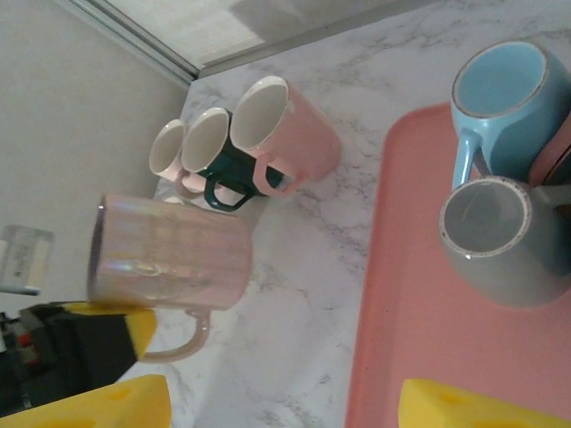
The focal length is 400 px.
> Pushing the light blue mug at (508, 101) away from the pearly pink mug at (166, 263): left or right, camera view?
right
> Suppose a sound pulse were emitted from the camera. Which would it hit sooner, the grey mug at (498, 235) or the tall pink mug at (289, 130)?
the grey mug
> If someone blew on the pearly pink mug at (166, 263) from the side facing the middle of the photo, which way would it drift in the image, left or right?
left
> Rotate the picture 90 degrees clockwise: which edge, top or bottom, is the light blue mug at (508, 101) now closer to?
bottom
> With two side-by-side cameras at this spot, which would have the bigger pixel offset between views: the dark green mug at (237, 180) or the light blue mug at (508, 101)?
the light blue mug
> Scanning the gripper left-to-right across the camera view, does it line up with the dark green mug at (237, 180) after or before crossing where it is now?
before
